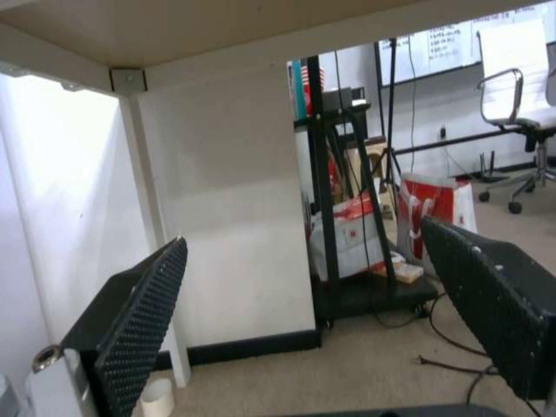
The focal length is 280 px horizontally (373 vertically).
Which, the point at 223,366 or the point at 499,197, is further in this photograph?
the point at 499,197

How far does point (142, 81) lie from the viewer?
725 mm

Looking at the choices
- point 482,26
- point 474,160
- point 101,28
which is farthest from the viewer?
point 474,160

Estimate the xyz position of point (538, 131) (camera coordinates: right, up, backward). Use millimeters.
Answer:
(1568, 364, -1679)

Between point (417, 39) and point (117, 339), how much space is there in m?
2.93

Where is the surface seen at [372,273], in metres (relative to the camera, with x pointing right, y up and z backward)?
(0.374, -0.182, -1.112)

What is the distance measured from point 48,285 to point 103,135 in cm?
45.3

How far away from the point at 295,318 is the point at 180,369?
1.253ft

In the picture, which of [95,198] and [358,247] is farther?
[358,247]

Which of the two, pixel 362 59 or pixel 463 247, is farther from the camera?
pixel 362 59

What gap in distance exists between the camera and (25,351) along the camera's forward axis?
2.831 feet

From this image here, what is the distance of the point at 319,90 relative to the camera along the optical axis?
0.94m

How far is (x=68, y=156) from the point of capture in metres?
0.90

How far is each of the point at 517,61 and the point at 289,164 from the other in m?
2.10

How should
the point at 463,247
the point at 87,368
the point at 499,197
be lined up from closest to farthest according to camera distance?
1. the point at 87,368
2. the point at 463,247
3. the point at 499,197

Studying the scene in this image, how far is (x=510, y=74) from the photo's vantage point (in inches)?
71.86

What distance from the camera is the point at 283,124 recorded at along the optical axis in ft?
2.77

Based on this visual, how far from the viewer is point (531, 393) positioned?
0.234 feet

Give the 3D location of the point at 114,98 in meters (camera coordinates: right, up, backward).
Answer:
(-0.501, 0.261, -0.861)

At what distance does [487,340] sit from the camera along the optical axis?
0.08 m

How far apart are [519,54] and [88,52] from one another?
8.462ft

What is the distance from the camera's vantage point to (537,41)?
1985mm

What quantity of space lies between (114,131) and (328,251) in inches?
30.06
